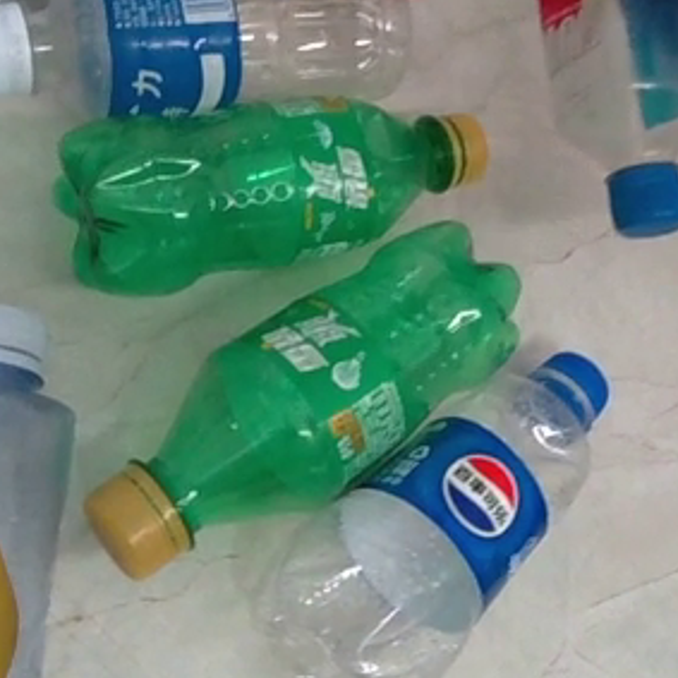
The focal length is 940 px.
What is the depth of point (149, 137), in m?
0.307
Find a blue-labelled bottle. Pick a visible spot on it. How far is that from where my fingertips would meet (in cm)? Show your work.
Where the fingertips would meet: at (480, 586), depth ~ 9.3 cm
Blue-labelled bottle: at (439, 528), depth ~ 28.7 cm
Forward = object depth - fingertip depth = 28.7 - 9.3 = 19.4 cm
Right of the fingertips ~ -1.1 cm
Down from the fingertips ~ 5.6 cm
Distance = sqrt(forward**2 + right**2 + down**2) = sqrt(19.4**2 + (-1.1)**2 + 5.6**2) = 20.2 cm
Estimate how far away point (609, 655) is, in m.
0.355
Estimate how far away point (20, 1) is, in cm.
32.2
